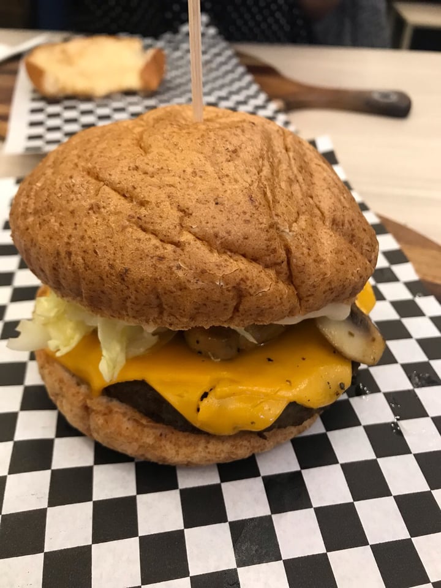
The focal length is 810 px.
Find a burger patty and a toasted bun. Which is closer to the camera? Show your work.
Burger patty: at (174, 417), depth ≈ 27.7 cm
Toasted bun: at (191, 222), depth ≈ 25.1 cm
Comparison: 25.1 < 27.7
Closer: toasted bun
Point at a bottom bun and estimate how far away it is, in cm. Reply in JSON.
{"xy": [146, 430], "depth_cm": 28.1}
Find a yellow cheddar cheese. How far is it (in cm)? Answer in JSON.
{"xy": [235, 377], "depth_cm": 27.5}
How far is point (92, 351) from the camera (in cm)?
29.0
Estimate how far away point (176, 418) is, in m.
0.277
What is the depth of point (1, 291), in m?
0.358
